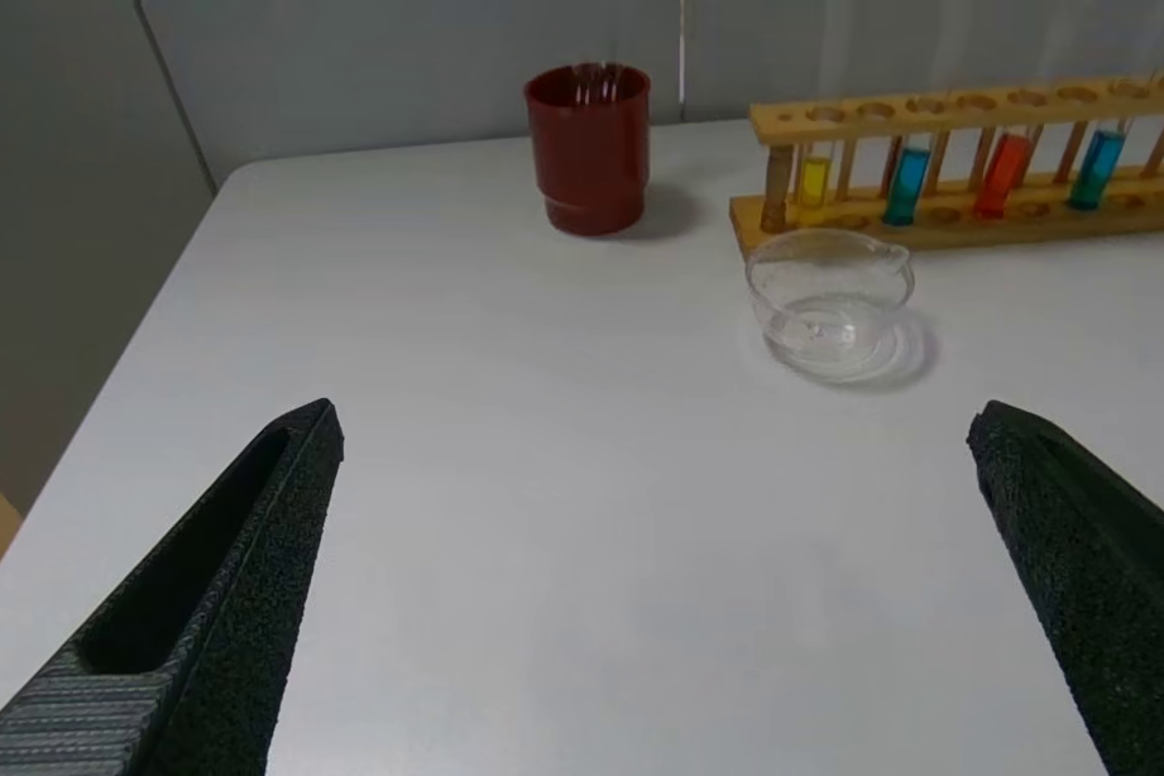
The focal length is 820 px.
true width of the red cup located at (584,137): 2.9 inches
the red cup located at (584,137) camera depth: 19.9 inches
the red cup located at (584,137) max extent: 4.5 inches
